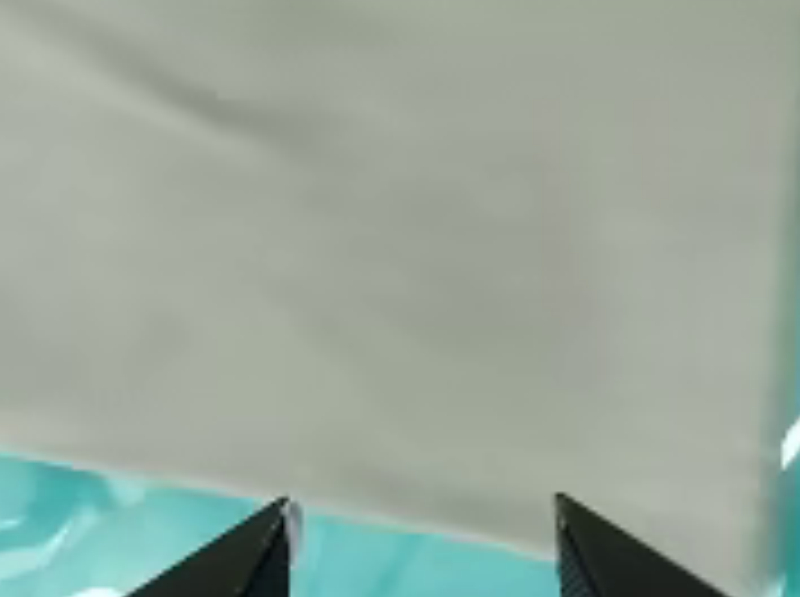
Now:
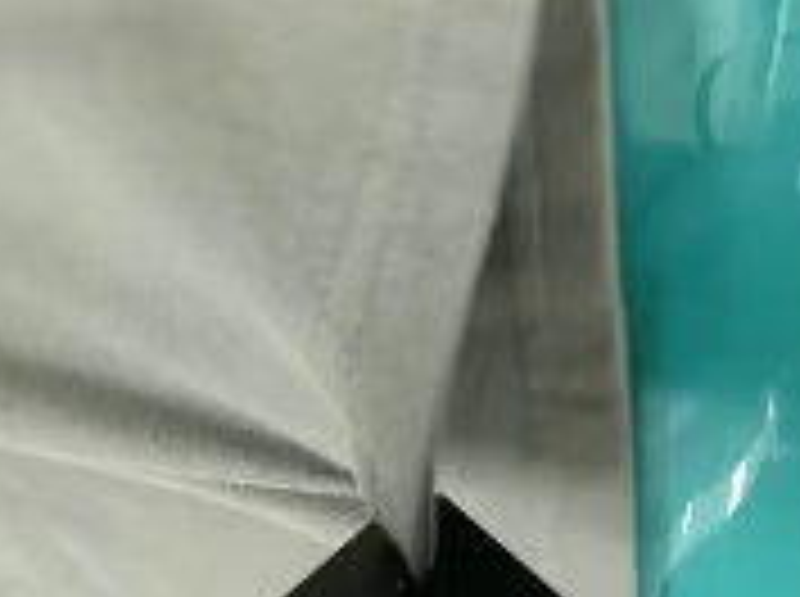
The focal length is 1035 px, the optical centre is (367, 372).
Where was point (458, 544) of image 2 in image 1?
on the gripper
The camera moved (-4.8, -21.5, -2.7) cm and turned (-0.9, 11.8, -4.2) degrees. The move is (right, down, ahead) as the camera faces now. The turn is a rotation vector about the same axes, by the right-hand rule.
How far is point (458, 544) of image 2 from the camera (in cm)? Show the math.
In image 1: it moves with the camera, so can't triangulate
Estimated depth: about 14.7 cm
